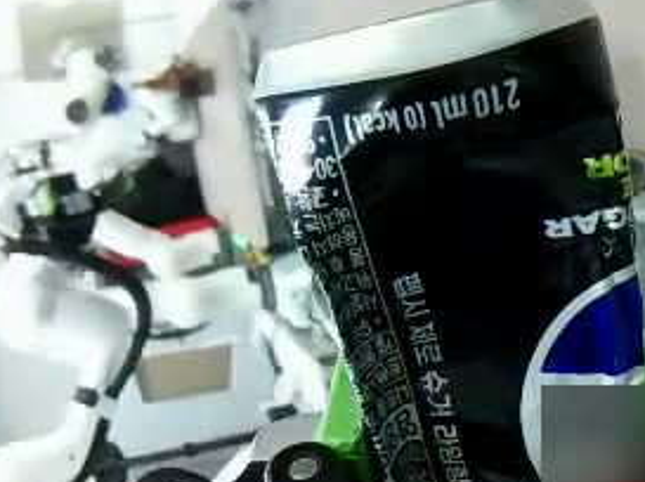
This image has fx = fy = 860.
What's the depth to pixel (220, 187)? [inches]
99.9
does the dark can seen at (457, 284) exceed 9 inches in distance from the camera
no
Pixel (549, 391): less than 9 inches from camera?
yes
